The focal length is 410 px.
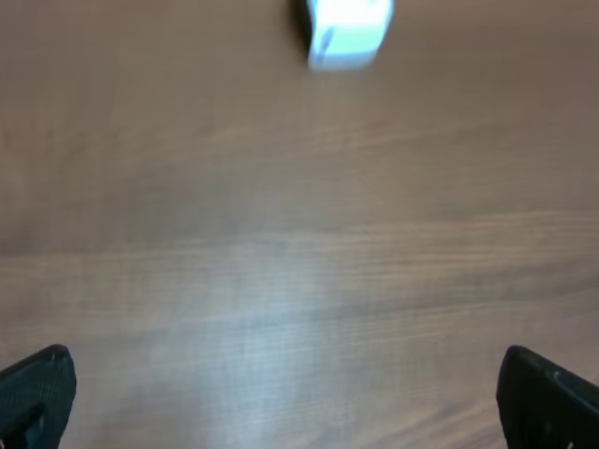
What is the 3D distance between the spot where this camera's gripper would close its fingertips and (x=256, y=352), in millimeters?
234

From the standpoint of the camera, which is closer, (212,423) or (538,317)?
(212,423)

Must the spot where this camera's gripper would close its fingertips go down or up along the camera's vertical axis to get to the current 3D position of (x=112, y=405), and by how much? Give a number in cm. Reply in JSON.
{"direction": "down", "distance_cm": 9.5}

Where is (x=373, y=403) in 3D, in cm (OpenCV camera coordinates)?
(5.8, 14.1, 32.1)

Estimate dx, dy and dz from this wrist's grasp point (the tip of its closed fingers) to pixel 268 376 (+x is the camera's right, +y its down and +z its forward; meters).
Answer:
(-0.018, 0.083, 0.217)

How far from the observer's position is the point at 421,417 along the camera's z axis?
0.325 m

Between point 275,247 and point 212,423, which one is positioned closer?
point 212,423

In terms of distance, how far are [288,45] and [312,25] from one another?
0.047m

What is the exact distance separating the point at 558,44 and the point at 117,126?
606mm

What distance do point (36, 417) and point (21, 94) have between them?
39.8 cm

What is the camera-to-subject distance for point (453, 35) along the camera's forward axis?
0.549 metres

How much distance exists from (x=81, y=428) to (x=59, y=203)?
18.0cm

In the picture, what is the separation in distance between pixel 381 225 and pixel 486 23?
38.3 cm

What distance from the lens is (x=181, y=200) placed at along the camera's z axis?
1.182 feet

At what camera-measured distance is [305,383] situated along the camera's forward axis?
316 mm

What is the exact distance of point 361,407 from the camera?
1.041ft

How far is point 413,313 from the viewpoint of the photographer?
14.26 inches

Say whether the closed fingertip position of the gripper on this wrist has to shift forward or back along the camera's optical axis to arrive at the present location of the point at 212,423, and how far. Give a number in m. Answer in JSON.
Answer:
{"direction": "forward", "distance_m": 0.194}

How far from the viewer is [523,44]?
574 mm

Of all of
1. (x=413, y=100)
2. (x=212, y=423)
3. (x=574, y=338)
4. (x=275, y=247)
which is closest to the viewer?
(x=212, y=423)

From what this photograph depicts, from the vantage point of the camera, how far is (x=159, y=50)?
1.410ft

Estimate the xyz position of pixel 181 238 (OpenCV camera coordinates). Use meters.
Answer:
(-0.102, 0.012, 0.345)

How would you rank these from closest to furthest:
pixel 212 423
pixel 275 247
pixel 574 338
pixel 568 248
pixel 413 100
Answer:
pixel 212 423 → pixel 275 247 → pixel 574 338 → pixel 568 248 → pixel 413 100

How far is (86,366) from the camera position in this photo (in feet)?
0.941

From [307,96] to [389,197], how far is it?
144 millimetres

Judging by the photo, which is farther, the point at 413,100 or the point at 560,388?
the point at 413,100

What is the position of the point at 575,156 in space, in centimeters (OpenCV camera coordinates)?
(33.0, -8.1, 49.6)
